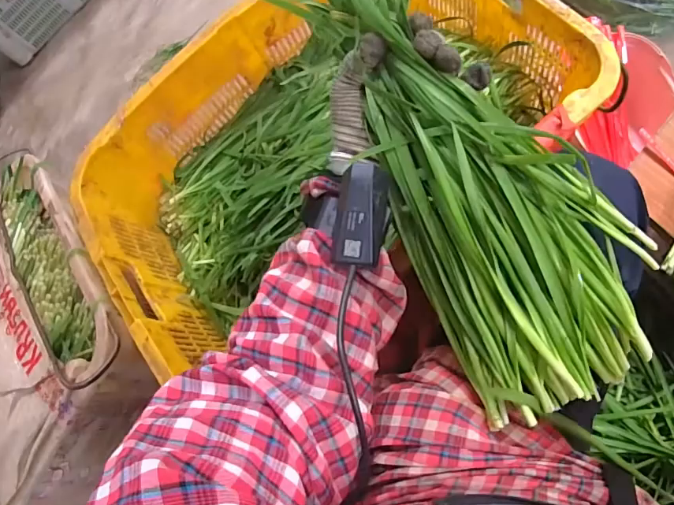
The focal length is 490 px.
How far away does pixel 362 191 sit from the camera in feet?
1.079

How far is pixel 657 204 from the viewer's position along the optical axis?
0.481 m

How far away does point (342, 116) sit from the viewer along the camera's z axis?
0.381 meters

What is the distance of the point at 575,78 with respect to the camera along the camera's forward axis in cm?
57.3

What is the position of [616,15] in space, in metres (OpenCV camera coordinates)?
(0.562, -0.531, 0.824)

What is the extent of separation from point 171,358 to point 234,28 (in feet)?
1.551

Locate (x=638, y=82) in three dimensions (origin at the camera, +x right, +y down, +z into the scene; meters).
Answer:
(0.521, -0.323, 0.712)

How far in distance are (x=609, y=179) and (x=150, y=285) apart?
608 mm

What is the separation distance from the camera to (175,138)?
78.1 cm

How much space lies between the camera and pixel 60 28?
4.625 ft

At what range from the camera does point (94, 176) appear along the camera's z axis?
68.1 cm

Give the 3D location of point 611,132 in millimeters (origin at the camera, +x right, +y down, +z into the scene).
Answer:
(482, -229, 755)

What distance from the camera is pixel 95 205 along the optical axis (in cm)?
65.8

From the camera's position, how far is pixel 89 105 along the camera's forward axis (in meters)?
1.227
